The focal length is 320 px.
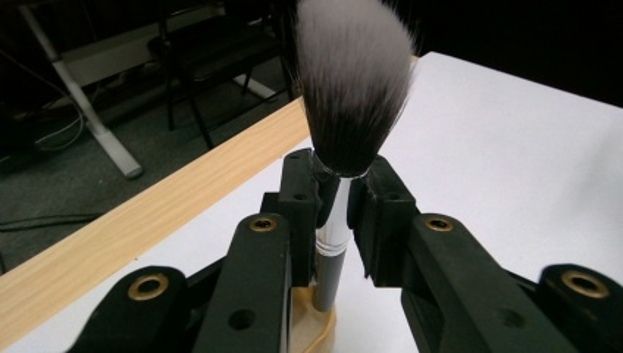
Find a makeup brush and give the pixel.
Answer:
[346, 140]

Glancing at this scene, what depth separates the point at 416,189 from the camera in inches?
14.61

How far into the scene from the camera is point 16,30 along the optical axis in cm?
130.9

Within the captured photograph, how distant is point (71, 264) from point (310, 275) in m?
0.35

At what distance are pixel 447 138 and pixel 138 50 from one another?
148.3cm

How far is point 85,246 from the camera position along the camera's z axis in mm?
348

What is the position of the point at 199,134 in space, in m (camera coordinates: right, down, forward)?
(-0.527, -0.197, 1.491)

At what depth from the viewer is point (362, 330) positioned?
0.867ft

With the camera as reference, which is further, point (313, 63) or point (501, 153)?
point (501, 153)

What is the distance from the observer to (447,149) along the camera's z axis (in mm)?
416

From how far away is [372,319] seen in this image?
0.27m

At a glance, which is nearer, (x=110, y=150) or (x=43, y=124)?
(x=110, y=150)

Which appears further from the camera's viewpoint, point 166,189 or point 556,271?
point 166,189

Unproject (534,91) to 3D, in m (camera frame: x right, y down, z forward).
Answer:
(0.356, -0.136, 0.507)

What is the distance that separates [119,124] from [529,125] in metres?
1.70

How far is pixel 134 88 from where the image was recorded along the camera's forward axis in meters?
1.80

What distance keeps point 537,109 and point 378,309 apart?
40.4cm

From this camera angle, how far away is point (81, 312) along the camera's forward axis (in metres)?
0.28
